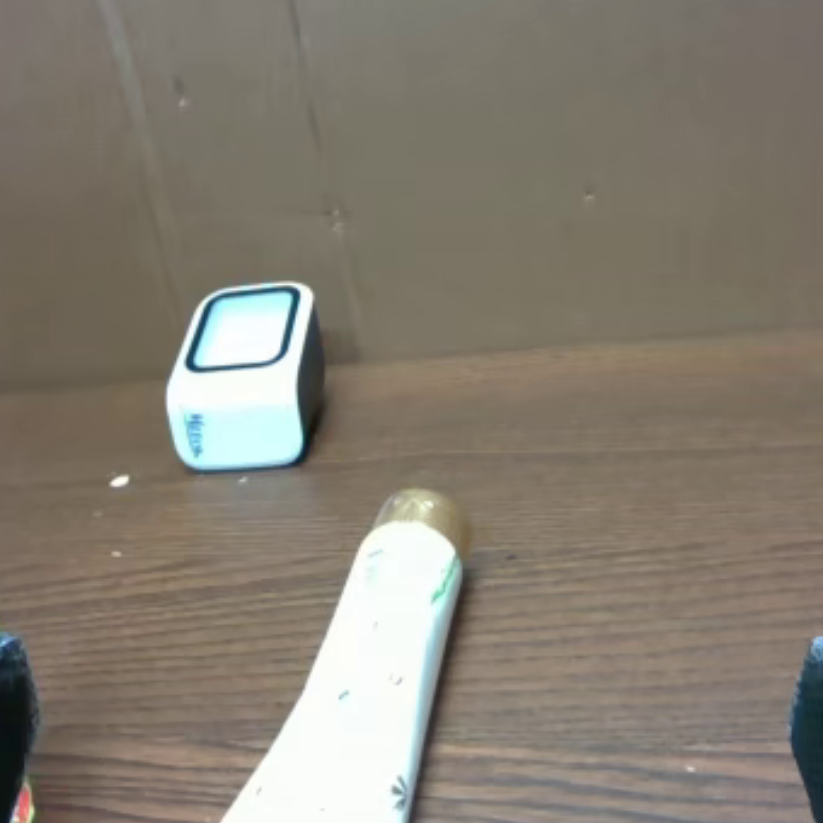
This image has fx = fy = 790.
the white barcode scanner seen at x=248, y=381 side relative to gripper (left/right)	left
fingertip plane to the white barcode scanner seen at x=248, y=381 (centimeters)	39
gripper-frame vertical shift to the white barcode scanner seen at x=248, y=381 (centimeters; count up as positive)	-13
